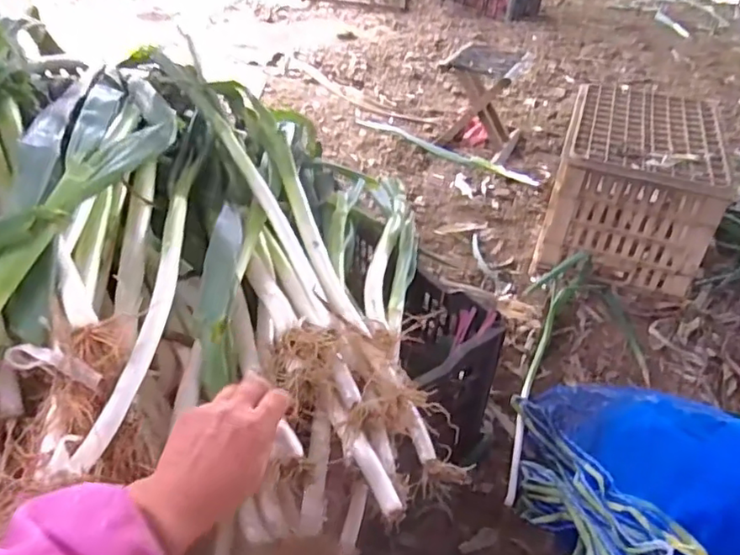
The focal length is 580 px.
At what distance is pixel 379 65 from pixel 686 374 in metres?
1.706

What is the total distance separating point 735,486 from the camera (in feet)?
2.564

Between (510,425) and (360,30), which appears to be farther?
(360,30)

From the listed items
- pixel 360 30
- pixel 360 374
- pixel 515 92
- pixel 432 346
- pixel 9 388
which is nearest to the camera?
pixel 9 388

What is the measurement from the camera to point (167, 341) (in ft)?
2.114

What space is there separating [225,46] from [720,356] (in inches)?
82.28

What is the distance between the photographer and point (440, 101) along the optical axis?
2090mm

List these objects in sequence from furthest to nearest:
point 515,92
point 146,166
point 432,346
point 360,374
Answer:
point 515,92
point 432,346
point 146,166
point 360,374

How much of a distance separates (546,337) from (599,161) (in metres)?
0.367

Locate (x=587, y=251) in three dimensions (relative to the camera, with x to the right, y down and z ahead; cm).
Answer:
(47.3, -5.8, 123.4)

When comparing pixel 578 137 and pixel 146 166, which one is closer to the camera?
pixel 146 166

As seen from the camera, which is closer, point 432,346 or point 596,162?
point 432,346

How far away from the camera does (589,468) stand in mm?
849

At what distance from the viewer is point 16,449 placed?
1.534 ft

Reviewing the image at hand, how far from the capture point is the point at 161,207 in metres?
0.734

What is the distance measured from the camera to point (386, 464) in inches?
23.22

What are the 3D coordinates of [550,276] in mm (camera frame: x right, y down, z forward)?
(395, -3, 1246)

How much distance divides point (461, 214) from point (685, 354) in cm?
63.0

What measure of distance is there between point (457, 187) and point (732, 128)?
3.939 ft

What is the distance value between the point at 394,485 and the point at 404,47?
7.392 ft

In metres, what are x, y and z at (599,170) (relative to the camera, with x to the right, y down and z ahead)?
(0.457, -0.214, 1.129)

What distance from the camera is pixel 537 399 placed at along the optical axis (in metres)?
0.996

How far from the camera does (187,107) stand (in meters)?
0.936
